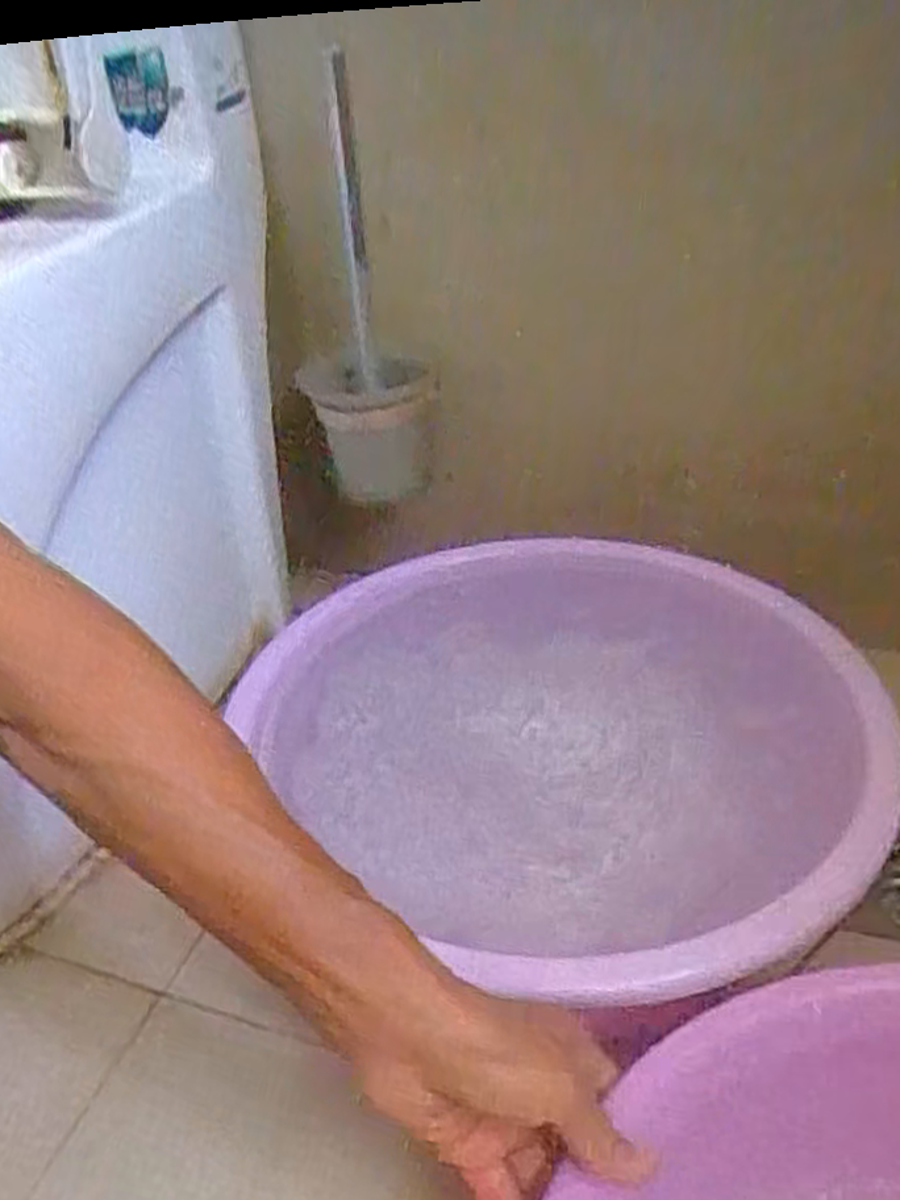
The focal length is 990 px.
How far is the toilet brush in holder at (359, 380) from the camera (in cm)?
77.3
